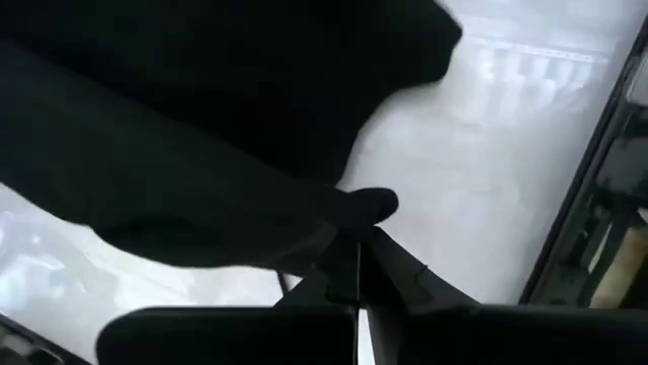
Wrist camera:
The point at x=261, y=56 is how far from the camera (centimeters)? Its depth is about 22.7 cm.
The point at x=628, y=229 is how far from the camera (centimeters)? Its depth is about 19.0 cm.
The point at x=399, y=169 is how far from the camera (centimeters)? Its depth is about 24.9 cm.
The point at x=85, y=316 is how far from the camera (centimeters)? Its depth is about 36.7 cm.
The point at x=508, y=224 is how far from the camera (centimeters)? Its depth is about 23.1 cm.
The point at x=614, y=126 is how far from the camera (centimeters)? Its depth is about 19.8 cm.
